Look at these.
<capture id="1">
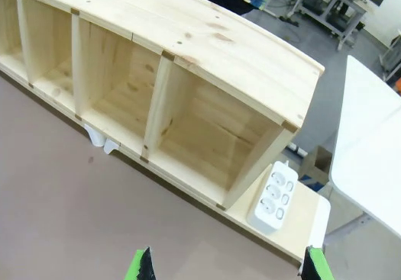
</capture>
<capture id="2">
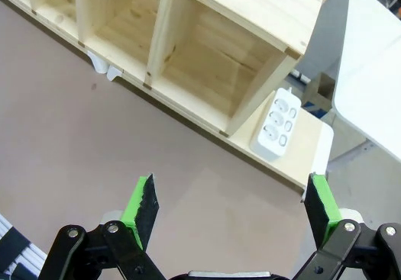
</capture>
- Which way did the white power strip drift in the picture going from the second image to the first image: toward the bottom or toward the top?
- toward the bottom
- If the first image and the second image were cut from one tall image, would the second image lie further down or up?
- down
